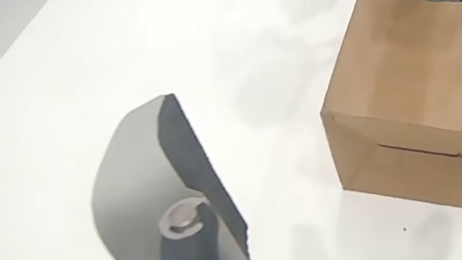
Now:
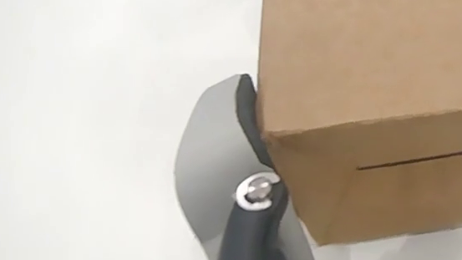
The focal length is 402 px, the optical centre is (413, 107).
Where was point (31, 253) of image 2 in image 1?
hidden
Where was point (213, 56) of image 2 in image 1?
[300, 41]
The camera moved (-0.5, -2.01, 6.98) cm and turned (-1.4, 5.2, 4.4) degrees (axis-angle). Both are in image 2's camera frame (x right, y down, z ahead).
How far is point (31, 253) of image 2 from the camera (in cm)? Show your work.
Match in image 1: hidden, so can't triangulate
Depth by eye ≈ 14.9 cm
